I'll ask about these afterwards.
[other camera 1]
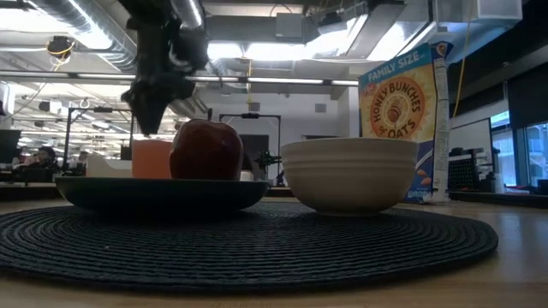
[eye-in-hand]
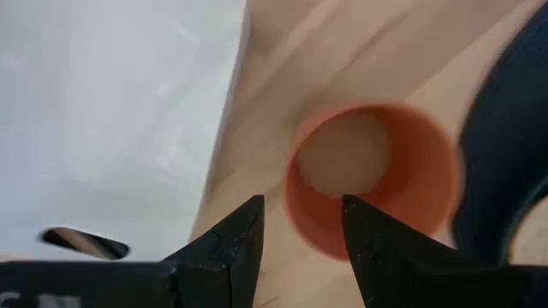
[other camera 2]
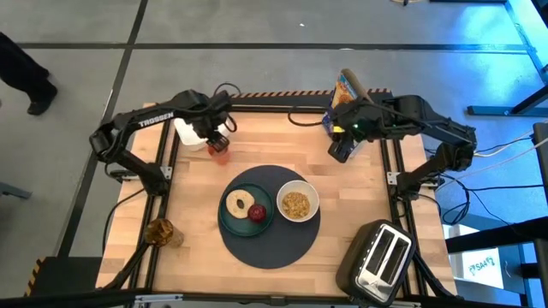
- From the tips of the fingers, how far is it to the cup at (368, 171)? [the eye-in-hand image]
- About 138 millimeters.
